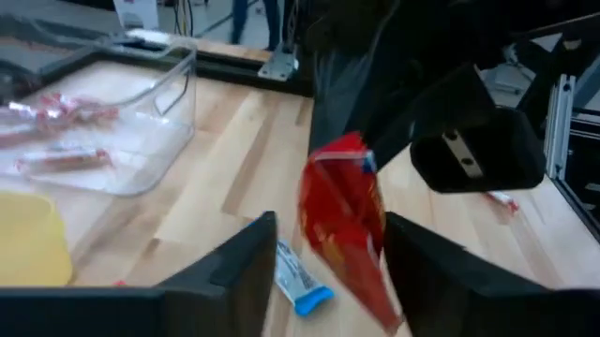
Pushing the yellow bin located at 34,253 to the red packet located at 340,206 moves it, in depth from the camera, closer
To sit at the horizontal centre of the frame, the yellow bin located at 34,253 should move right.
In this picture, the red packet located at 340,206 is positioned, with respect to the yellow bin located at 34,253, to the right.
